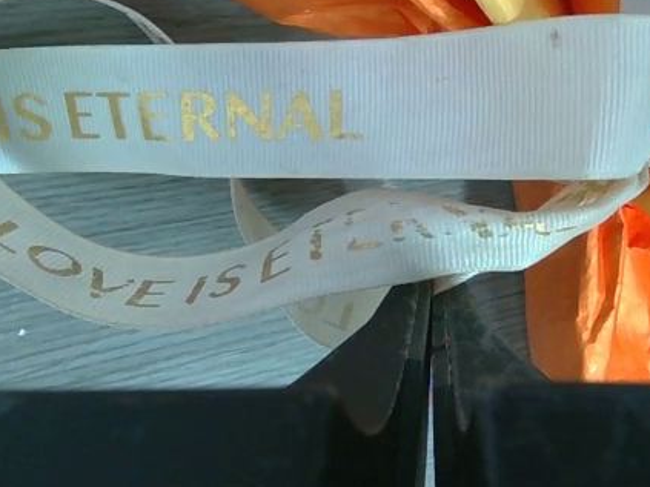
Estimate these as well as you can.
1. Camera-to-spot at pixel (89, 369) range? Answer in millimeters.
180 mm
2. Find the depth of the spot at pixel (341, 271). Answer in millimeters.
121 mm
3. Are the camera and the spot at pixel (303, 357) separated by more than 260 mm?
no
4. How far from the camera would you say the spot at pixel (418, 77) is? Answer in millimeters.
116 mm
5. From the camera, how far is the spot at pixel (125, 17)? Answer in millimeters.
148 mm
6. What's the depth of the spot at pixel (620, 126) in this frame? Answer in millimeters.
109 mm
